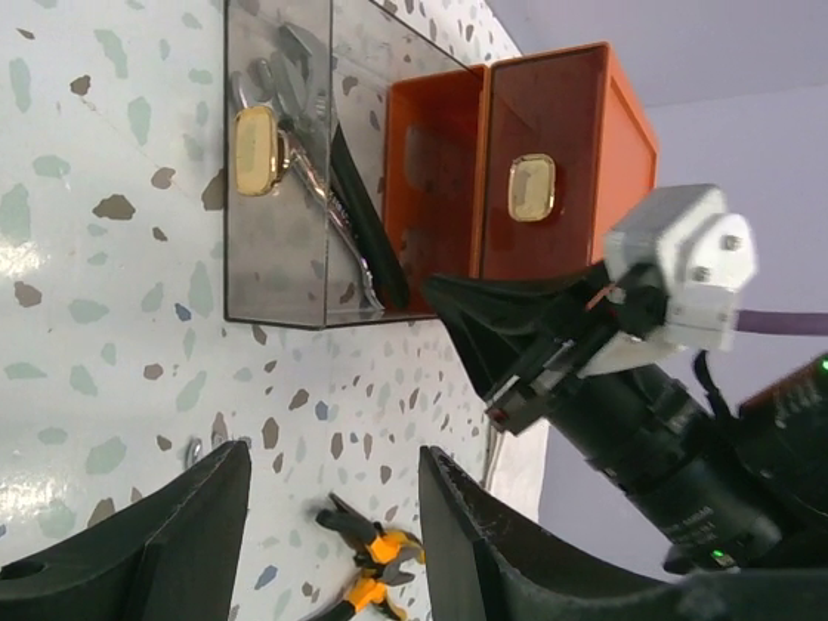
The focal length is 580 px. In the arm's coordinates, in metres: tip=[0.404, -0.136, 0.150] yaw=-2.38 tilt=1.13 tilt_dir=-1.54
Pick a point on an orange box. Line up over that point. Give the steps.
Orange box: pixel (564, 104)
Going straight down, the gripper lands at: (50, 399)
Error right in the image ≈ 0.242 m
Error up in the image ≈ 0.156 m
Image right, in the arm's axes = (cos(yaw), sin(yaw)) = (cos(-2.38), sin(-2.38)) = (-0.724, -0.690)
Image up, in the arm's axes = (-sin(yaw), cos(yaw)) = (0.690, -0.724)
Move = error right × image right + error up × image up = 0.242 × (-0.724, -0.690) + 0.156 × (0.690, -0.724) = (-0.068, -0.280) m
Target = tip + move = (0.404, -0.136) + (-0.068, -0.280) = (0.336, -0.416) m
Length of the move = √((-0.068)² + (-0.280)²) = 0.288 m
Lined up before moving (within 0.02 m)? 0.288 ≥ 0.02, so no
